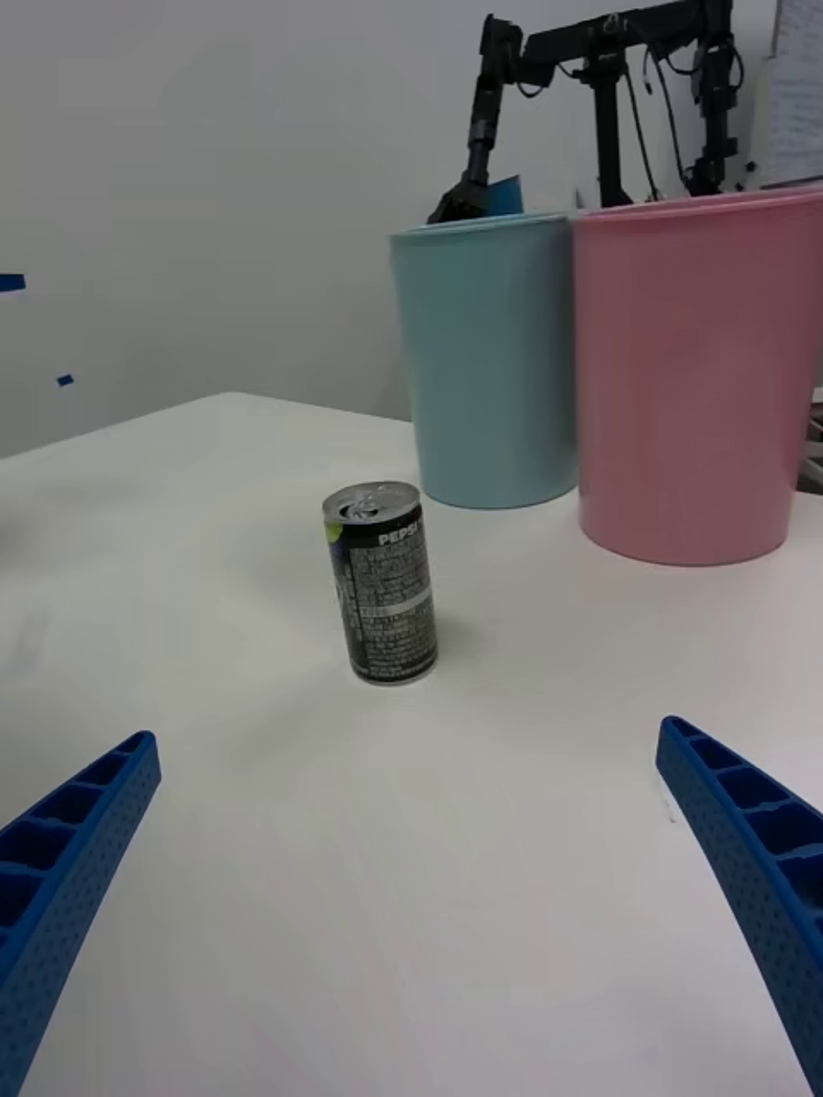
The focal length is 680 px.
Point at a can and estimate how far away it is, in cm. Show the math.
Location: (386, 583)
Opposite edges: (367, 482), (400, 683)
Apparent size = √((400 − 367)² + (683 − 482)²) = 204 px
Real size ≈ 11.4 cm
Distance from the camera = focal length × real size ÷ apparent size = 680 × 11.4 ÷ 204 = 38.0 cm
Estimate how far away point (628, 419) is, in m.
0.434
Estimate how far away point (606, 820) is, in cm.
28.4
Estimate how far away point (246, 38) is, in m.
1.502
